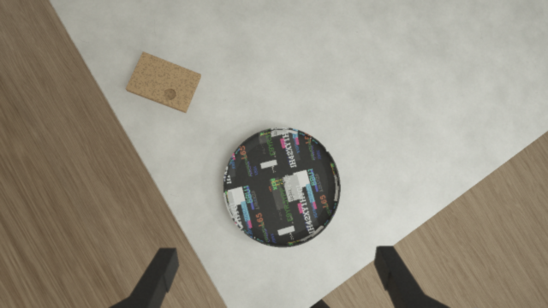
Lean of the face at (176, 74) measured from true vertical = 90 deg
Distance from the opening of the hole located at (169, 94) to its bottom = 0.7 cm
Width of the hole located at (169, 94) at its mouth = 1.9 cm
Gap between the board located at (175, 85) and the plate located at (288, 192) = 10.2 cm
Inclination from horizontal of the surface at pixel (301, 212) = 0 deg
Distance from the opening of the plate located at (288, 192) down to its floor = 1.4 cm
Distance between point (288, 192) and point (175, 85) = 25.2 cm
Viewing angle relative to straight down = 13 deg
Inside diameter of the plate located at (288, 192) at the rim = 18.9 cm
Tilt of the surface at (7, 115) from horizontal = 90 deg
